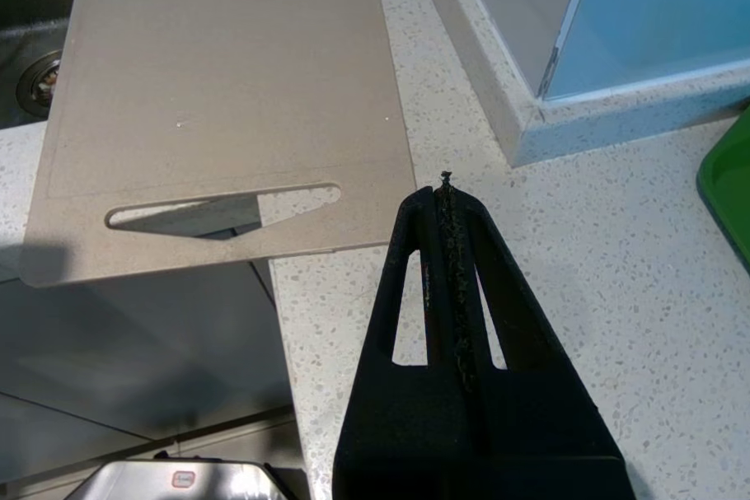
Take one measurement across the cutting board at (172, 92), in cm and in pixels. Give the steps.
True span ≈ 25.6 cm
Edges: (52, 107), (393, 66)
Span in pixels = √((393 − 52)² + (107 − 66)²) = 343 px
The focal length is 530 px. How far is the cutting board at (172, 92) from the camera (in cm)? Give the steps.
Depth = focal length × true span / span in pixels = 530 × 25.6 / 343 = 39.6 cm
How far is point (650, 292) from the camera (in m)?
0.321
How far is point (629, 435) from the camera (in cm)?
27.8
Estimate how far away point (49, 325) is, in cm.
42.6
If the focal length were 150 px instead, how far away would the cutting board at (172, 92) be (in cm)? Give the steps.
Depth = focal length × true span / span in pixels = 150 × 25.6 / 343 = 11.2 cm
